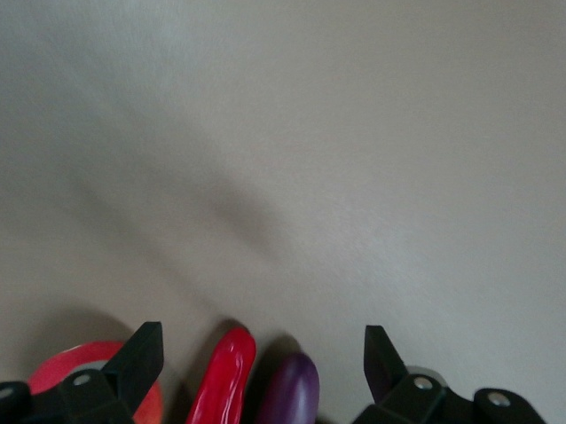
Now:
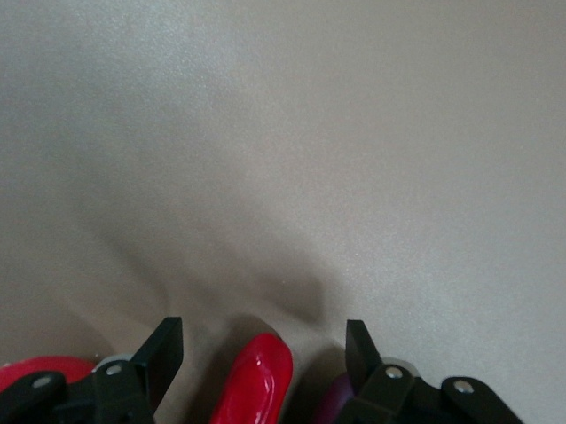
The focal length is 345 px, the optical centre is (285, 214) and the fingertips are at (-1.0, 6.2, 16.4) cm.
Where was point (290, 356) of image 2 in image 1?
[254, 346]
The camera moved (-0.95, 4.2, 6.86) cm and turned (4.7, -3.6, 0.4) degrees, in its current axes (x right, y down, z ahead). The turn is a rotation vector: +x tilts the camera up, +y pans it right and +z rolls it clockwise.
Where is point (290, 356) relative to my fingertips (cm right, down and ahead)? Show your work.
Same point in image 1: (254, 346)
Lens distortion: small
Without the rotation = (254, 346) rotated by (-4.7, 3.6, -0.4) degrees = (276, 379)
Shift in y = 379 - 356 = 23 px
Pixels from centre = 379 - 214 = 165 px
Depth = (focal length · move down - pixels from centre · move ahead) / shift = (345 · 4.2 - 165 · 6.86) / 23 = (1449 - 1131.9) / 23 = 317.1 / 23 = 13.8 cm
Right of the camera = (x - centre x) · depth / focal length = (290 - 285) · 13.8 / 345 = 0.2 cm
Down from the camera = (y - centre y) · depth / focal length = (356 - 214) · 13.8 / 345 = 5.7 cm
From the fingertips = (right, down, depth) - fingertips = (0.2, 5.7, 13.8) - (-1.0, 6.2, 16.4) = (1.2, -0.5, -2.6) cm
Would closing now pinch that exact spot? yes
